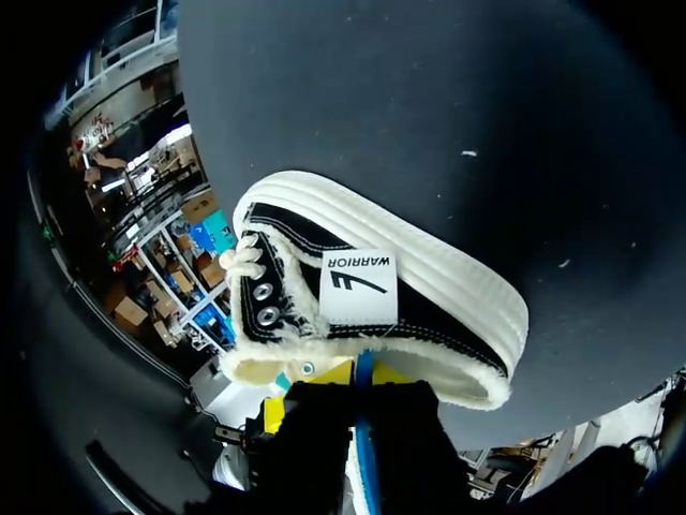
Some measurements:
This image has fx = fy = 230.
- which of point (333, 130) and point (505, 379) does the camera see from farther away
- point (333, 130)
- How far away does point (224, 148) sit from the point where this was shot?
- 22.7 cm
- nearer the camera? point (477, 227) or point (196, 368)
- point (477, 227)
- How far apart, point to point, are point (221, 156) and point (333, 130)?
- 24.2 cm
